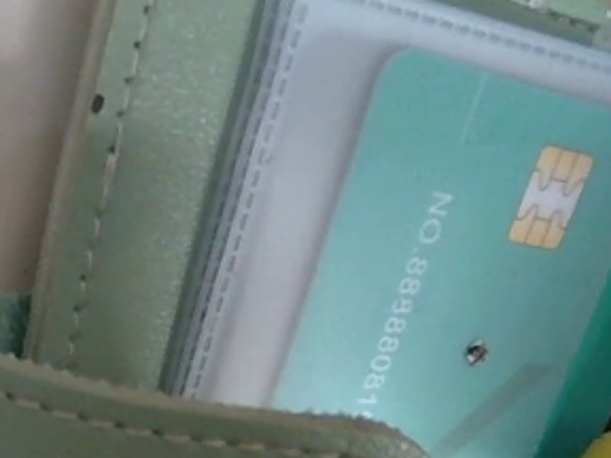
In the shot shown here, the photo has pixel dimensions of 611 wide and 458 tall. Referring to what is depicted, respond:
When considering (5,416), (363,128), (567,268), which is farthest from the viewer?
(567,268)

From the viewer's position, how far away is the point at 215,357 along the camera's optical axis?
0.083 metres

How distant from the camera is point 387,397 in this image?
97mm

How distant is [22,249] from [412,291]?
0.043 m

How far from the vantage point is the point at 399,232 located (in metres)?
0.091

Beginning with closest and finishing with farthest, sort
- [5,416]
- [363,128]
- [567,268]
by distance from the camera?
1. [5,416]
2. [363,128]
3. [567,268]

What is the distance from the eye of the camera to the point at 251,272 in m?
0.082

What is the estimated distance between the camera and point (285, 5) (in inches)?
3.05

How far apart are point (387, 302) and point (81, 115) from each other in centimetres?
3.9

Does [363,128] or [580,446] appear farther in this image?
[580,446]

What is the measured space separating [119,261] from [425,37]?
38 mm

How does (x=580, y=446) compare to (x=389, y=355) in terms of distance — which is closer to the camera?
(x=389, y=355)

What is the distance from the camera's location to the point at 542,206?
102 millimetres

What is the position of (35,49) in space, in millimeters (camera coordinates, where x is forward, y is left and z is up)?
(70, 23, 16)

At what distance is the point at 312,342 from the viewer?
3.49 inches

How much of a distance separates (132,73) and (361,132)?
24 mm

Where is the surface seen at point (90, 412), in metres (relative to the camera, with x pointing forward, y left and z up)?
(0.059, 0.016, -0.013)

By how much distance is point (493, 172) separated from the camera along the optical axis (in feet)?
0.317

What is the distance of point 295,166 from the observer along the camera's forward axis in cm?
8.2

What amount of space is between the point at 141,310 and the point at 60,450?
0.067 ft

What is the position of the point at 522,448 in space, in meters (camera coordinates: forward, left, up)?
(0.114, -0.028, -0.029)

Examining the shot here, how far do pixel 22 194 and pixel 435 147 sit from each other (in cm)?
4.3
